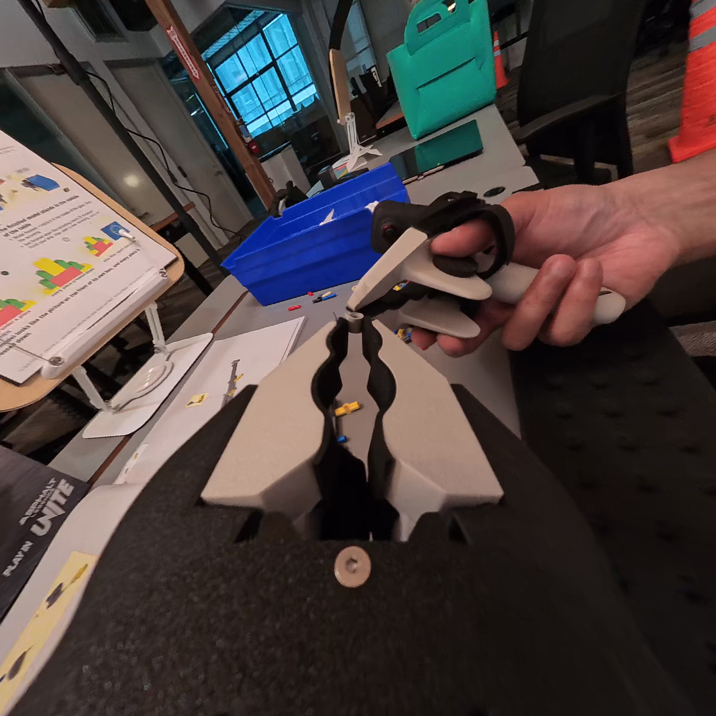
point column 54, row 78 minus the small grey bushing at column 355, row 320 depth (mm) ... 3185
shallower of point column 58, row 23 and point column 452, row 286 ... point column 452, row 286
point column 661, row 7 depth (mm) ... 2944
sensor-to-point column 598, row 144 distance (mm) ... 840
point column 629, row 185 observed depth (mm) ... 181
Euclidean distance point column 598, row 144 to the small grey bushing at column 355, row 320 (mm) ... 1132
camera depth of point column 712, row 409 (mm) ... 159
